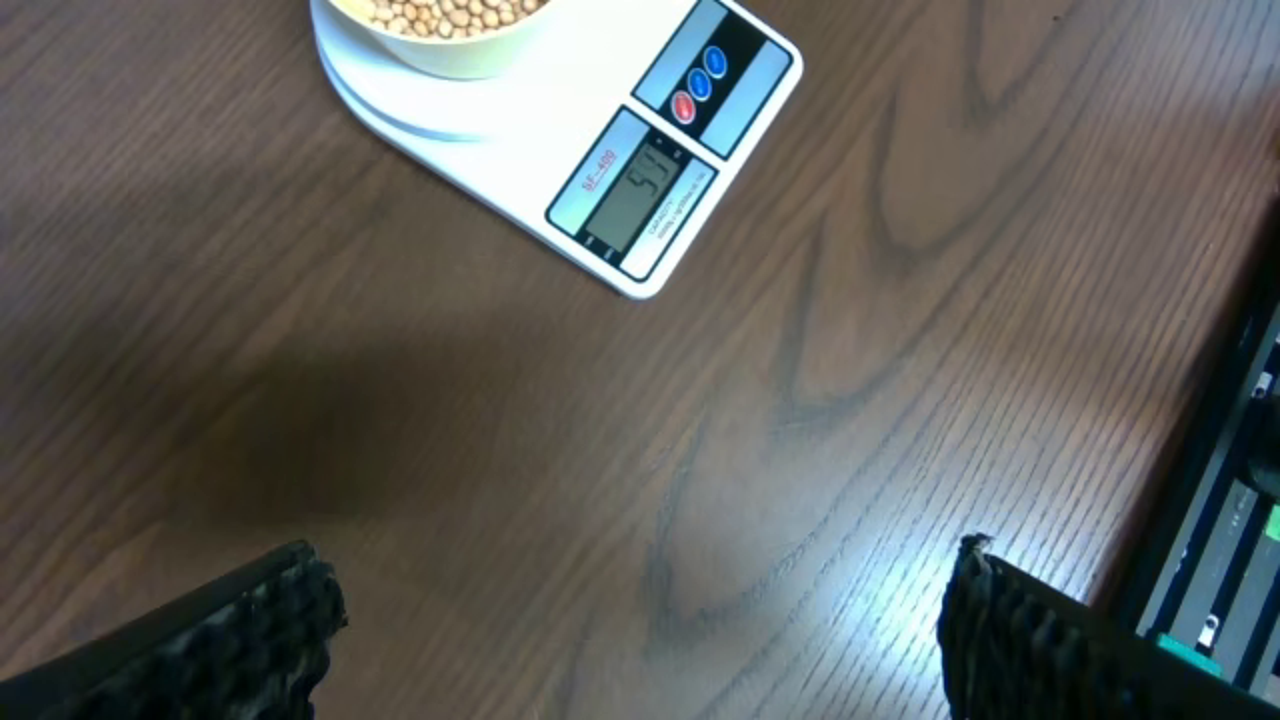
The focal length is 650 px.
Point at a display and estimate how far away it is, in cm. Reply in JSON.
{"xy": [651, 173], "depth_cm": 30.3}
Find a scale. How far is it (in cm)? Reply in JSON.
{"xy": [597, 143], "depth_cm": 30.1}
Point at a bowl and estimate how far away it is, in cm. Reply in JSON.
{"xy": [461, 59], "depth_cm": 25.2}
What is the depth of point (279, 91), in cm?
32.1
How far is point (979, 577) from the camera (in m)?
0.092
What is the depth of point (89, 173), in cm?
31.0
